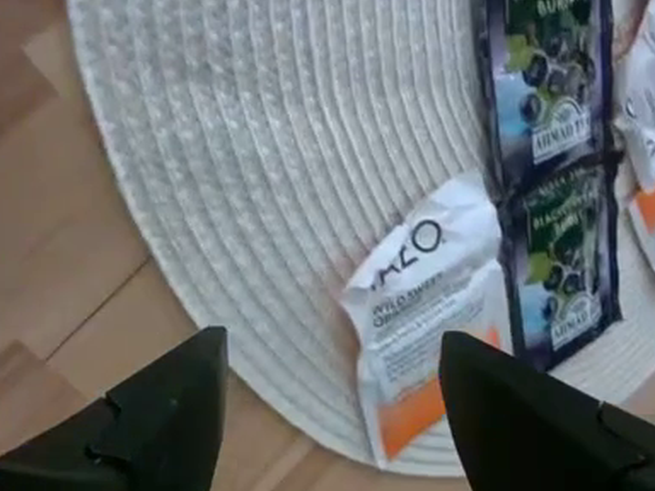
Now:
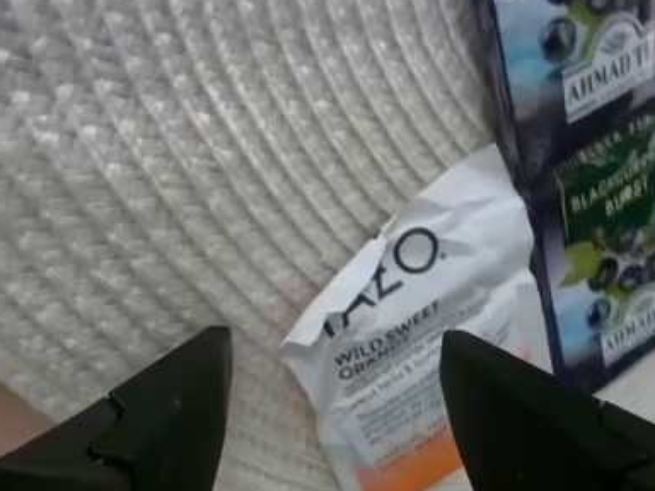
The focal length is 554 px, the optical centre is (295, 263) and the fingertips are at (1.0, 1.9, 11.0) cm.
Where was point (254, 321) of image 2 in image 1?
[328, 274]
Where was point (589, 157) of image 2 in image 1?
[545, 191]
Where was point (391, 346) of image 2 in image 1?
[409, 304]
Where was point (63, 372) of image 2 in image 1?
[209, 290]
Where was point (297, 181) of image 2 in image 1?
[367, 178]
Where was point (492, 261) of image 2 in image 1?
[475, 249]
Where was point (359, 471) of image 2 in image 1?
[379, 406]
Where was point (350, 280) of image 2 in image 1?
[386, 251]
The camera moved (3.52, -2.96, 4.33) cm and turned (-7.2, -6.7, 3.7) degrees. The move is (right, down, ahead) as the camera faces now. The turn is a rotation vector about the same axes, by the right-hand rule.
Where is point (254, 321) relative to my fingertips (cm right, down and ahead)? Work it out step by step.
In image 1: (328, 274)
Lens distortion: small
With the camera's turn undone = (328, 274) rotated by (7.2, 6.7, -3.7) degrees = (393, 199)
Disparity in x = 393 − 254 = 139 px
Pixels from centre = 393 − 295 = 98 px
Depth = (focal length × move right − pixels from centre × move ahead) / disparity = (554 × 3.52 − 98 × 4.33) / 139 = (1950.08 − 424.34) / 139 = 1525.74 / 139 = 11.0 cm
Right of the camera = (x − centre x) × depth / focal length = (254 − 295) × 11.0 / 554 = -0.8 cm
Down from the camera = (y − centre y) × depth / focal length = (321 − 263) × 11.0 / 554 = 1.2 cm
Offset = (right, down, depth) − fingertips = (-0.8, 1.2, 11.0) − (1.0, 1.9, 11.0) = (-1.8, -0.7, 0.0) cm
Would the fingertips close on that exact spot? yes
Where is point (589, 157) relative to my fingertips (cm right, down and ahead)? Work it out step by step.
In image 1: (545, 191)
Lens distortion: small
With the camera's turn undone = (545, 191) rotated by (7.2, 6.7, -3.7) degrees = (628, 92)
Disparity in y = 92 − 157 = -65 px
Pixels from centre = 92 − 263 = -171 px
Depth = (focal length × move down − pixels from centre × move ahead) / disparity = (554 × (-2.96) − (-171) × 4.33) / (-65) = (-1639.84 − (-740.43)) / (-65) = -899.41 / (-65) = 13.8 cm
Right of the camera = (x − centre x) × depth / focal length = (589 − 295) × 13.8 / 554 = 7.3 cm
Down from the camera = (y − centre y) × depth / focal length = (157 − 263) × 13.8 / 554 = -2.6 cm
Offset = (right, down, depth) − fingertips = (7.3, -2.6, 13.8) − (1.0, 1.9, 11.0) = (6.3, -4.5, 2.8) cm
Would the fingertips close on that exact spot? no
